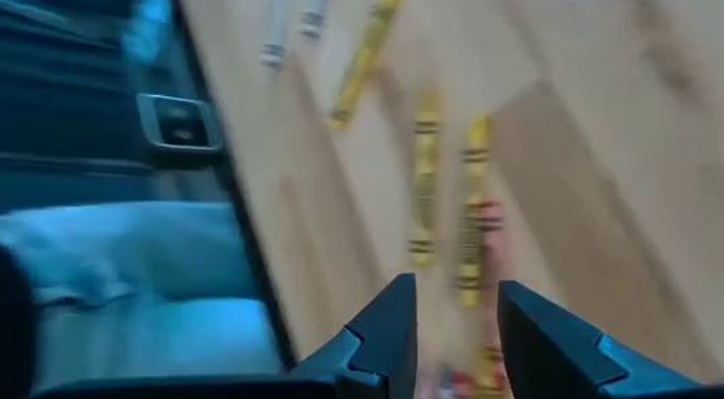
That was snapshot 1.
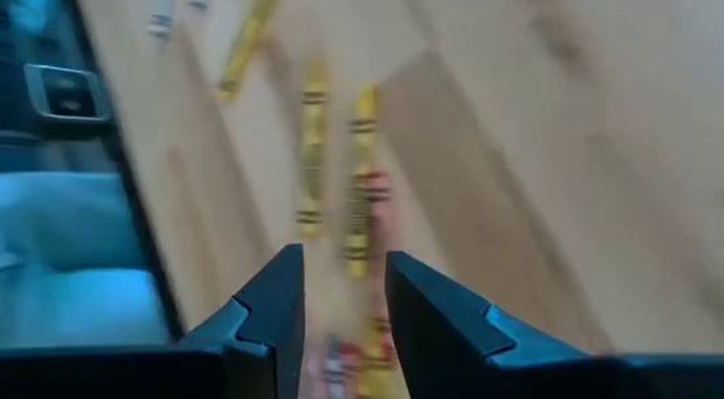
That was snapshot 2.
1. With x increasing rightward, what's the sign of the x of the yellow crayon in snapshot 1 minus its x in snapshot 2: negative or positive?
Positive
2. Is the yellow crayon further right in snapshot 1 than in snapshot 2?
Yes
